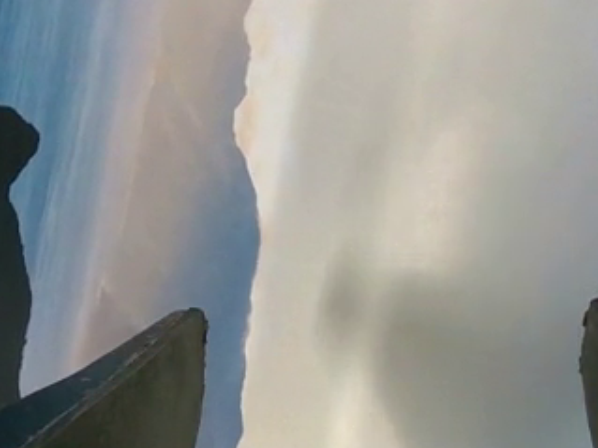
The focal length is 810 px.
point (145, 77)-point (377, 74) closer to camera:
Point (377, 74)
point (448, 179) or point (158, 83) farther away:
Point (158, 83)
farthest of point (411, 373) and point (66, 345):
Point (66, 345)
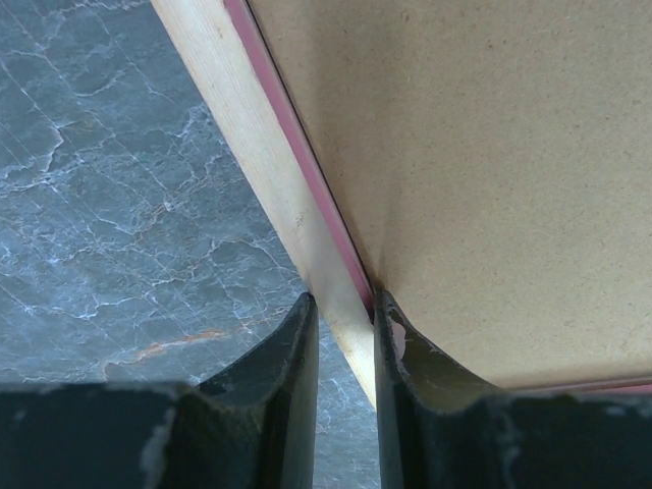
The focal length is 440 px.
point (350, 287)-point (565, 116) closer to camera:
Point (565, 116)
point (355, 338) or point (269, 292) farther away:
Point (269, 292)
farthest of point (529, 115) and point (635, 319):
Point (635, 319)
